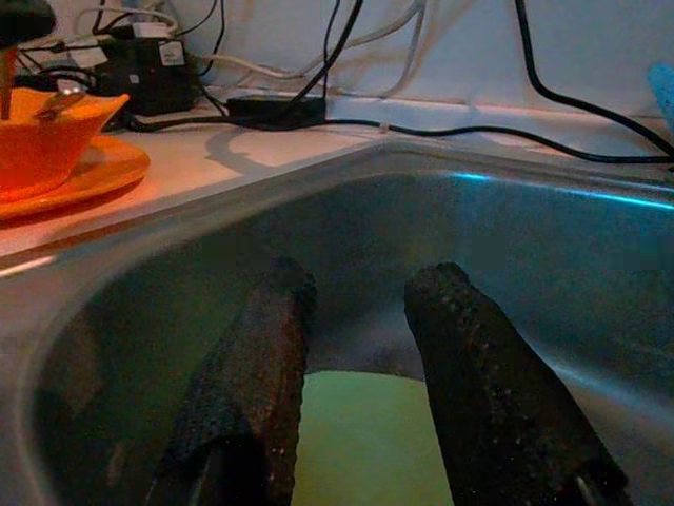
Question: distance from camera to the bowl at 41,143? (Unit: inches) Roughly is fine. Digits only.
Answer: 10

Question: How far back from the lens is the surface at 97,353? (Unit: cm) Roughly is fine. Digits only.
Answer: 19

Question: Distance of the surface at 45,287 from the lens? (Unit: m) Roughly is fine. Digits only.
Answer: 0.19

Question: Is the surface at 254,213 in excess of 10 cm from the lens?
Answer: Yes

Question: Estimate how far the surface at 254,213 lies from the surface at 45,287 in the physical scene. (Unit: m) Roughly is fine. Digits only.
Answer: 0.13

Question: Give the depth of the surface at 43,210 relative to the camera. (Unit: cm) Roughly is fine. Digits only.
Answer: 26

